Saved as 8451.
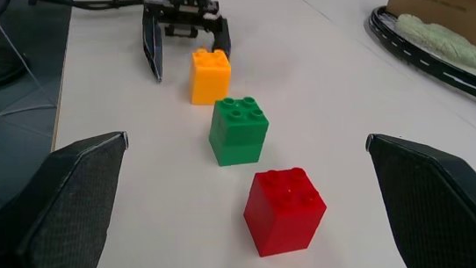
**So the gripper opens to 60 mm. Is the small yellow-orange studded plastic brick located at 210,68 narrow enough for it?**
yes

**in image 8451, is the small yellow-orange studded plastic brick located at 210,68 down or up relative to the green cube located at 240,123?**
up

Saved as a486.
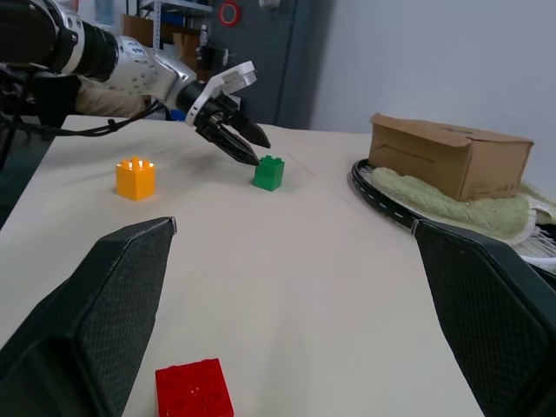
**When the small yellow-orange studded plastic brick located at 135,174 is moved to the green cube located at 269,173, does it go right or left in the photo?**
right

